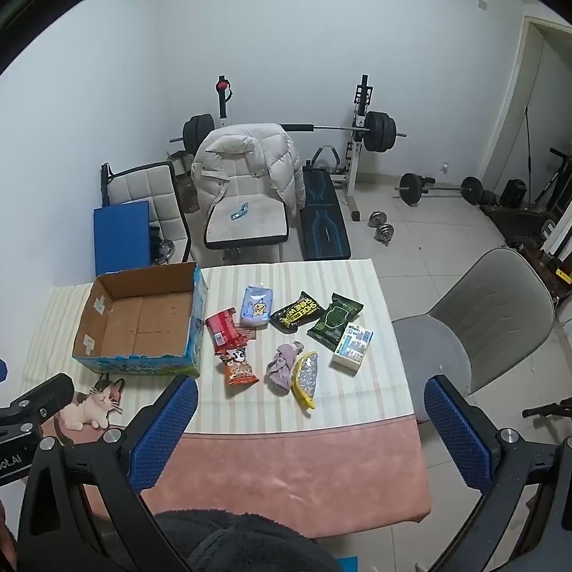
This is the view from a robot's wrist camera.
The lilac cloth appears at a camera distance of 55.6 centimeters.
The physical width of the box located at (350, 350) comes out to 6.3 centimeters.
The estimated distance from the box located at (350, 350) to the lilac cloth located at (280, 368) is 16.1 centimeters.
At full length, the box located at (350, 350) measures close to 9.7 centimeters.
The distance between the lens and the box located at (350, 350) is 59.1 centimeters.
